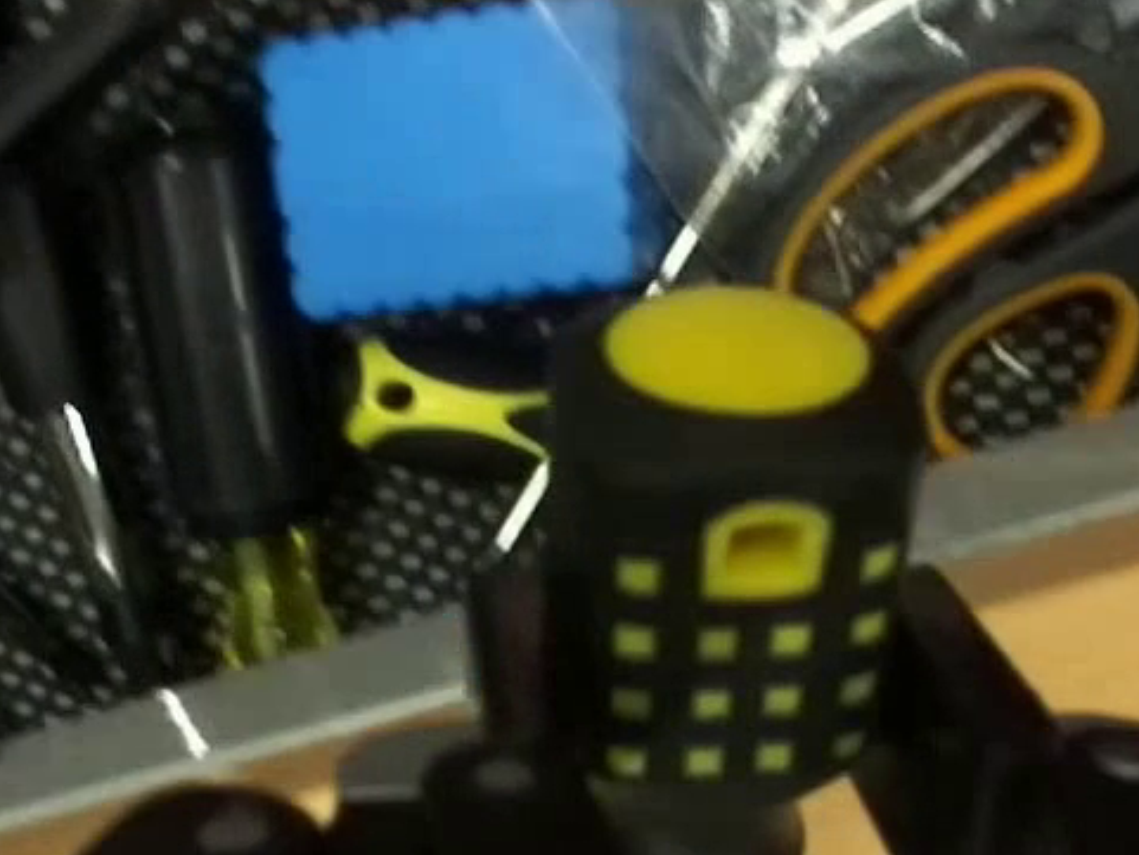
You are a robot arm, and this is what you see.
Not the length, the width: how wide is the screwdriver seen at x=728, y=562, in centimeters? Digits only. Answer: 2.9
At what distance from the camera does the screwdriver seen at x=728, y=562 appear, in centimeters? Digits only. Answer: 14.2
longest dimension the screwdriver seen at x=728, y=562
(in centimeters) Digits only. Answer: 4.6
